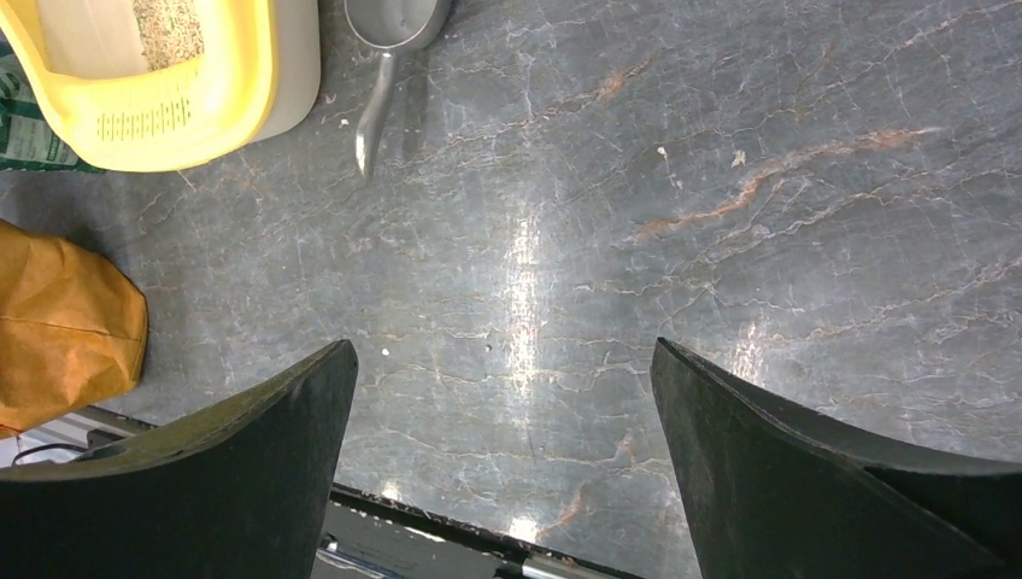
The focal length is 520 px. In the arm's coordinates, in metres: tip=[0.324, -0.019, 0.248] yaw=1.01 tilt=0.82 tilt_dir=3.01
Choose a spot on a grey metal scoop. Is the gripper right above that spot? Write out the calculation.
Grey metal scoop: at (395, 24)
Going straight down, the gripper lands at: (642, 267)
Gap right in the picture: about -0.189 m
Gap up in the picture: about 0.182 m
Picture right, in the arm's axes = (cos(yaw), sin(yaw)) = (cos(1.01), sin(1.01)) = (0.532, 0.847)
Picture up, in the arm's axes = (-sin(yaw), cos(yaw)) = (-0.847, 0.532)
Move = gap right * picture right + gap up * picture up = -0.189 * (0.532, 0.847) + 0.182 * (-0.847, 0.532) = (-0.255, -0.063) m
Target = tip + move = (0.324, -0.019) + (-0.255, -0.063) = (0.069, -0.082) m
Distance to move = sqrt((-0.255)^2 + (-0.063)^2) = 0.263 m
Lined up (within 0.02 m)? 0.263 >= 0.02, so no
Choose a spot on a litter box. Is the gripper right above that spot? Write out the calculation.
Litter box: at (140, 120)
Going straight down, the gripper lands at: (642, 267)
Gap right in the picture: about -0.383 m
Gap up in the picture: about 0.114 m
Picture right, in the arm's axes = (cos(yaw), sin(yaw)) = (cos(1.01), sin(1.01)) = (0.532, 0.847)
Picture up, in the arm's axes = (-sin(yaw), cos(yaw)) = (-0.847, 0.532)
Move = gap right * picture right + gap up * picture up = -0.383 * (0.532, 0.847) + 0.114 * (-0.847, 0.532) = (-0.300, -0.264) m
Target = tip + move = (0.324, -0.019) + (-0.300, -0.264) = (0.024, -0.283) m
Distance to move = sqrt((-0.300)^2 + (-0.264)^2) = 0.400 m
Lined up (within 0.02 m)? 0.400 >= 0.02, so no
